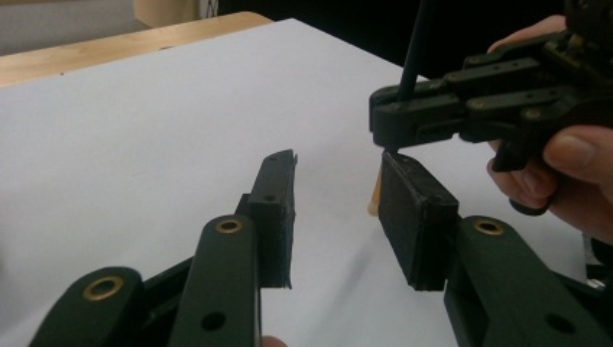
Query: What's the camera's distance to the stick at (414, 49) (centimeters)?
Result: 14.7 cm.
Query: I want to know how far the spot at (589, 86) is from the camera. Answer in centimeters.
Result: I'd say 14.2 cm.
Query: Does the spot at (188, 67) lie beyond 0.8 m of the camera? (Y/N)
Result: N.
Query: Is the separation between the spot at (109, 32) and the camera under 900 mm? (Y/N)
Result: N.
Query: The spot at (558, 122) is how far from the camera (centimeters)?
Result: It's about 13.6 cm away.
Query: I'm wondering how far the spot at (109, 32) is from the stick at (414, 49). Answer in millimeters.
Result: Estimated: 2192 mm.
